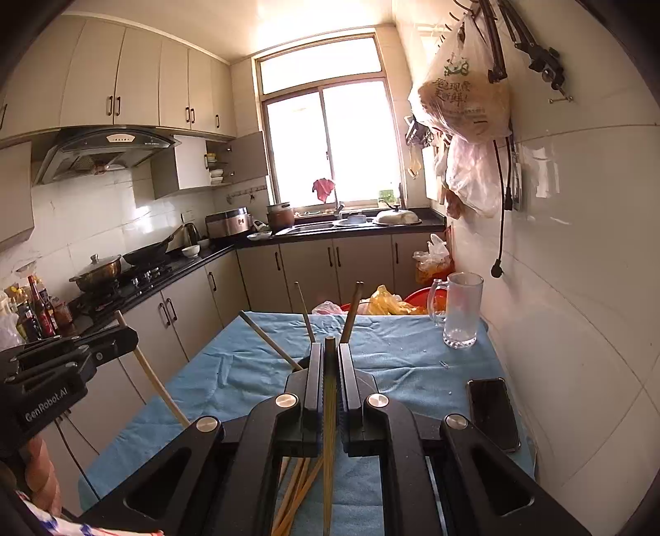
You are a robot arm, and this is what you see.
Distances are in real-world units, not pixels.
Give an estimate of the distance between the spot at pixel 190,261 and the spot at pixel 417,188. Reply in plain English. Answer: About 1.70 m apart.
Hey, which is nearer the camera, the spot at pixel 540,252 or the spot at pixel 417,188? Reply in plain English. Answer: I'd say the spot at pixel 540,252.
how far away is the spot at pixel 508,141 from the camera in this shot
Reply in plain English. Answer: 0.44 m.
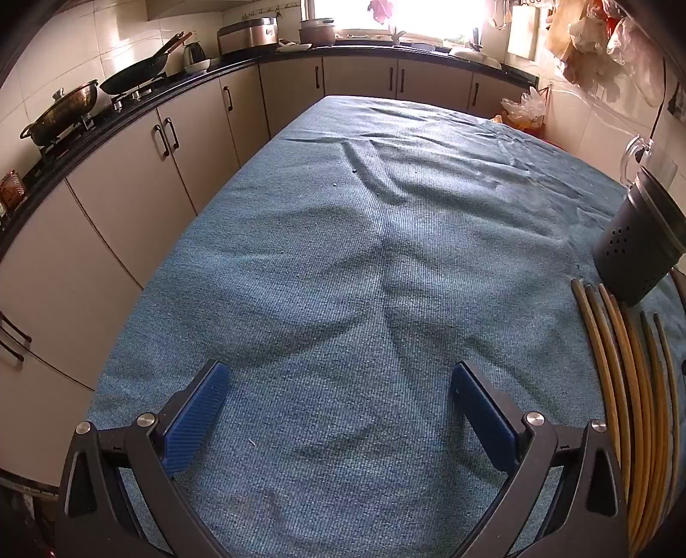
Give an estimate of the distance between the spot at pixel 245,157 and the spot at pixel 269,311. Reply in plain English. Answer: About 1.36 m apart.
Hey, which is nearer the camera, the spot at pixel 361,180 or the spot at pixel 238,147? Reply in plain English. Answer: I'd say the spot at pixel 361,180.
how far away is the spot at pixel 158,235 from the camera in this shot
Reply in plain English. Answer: 0.76 m.
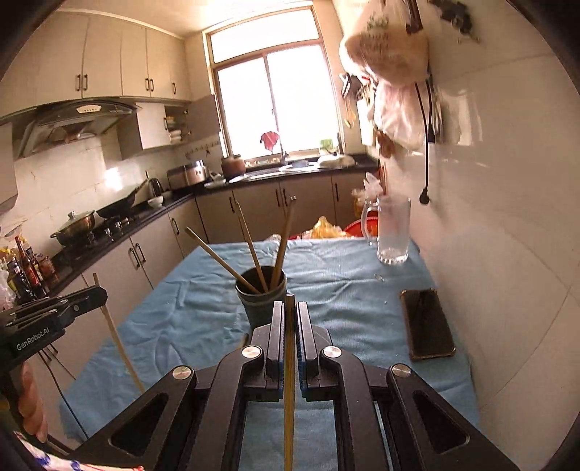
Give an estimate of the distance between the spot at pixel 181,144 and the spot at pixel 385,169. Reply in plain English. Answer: About 1.99 m apart.
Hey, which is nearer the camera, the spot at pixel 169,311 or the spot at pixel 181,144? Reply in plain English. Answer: I'd say the spot at pixel 169,311.
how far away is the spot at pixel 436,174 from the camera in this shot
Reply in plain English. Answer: 0.54 m.
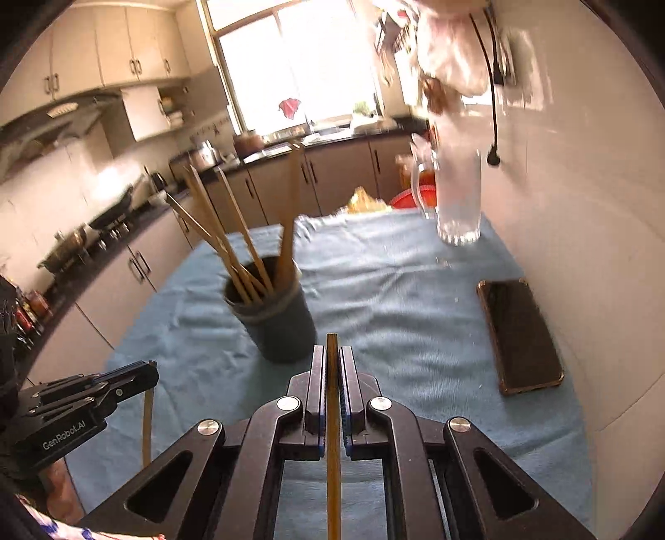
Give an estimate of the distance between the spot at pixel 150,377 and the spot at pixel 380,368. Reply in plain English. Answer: About 0.22 m apart.
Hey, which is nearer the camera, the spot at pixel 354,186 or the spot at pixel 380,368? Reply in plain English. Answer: I'd say the spot at pixel 380,368.
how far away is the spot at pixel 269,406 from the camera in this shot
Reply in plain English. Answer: 0.08 m.
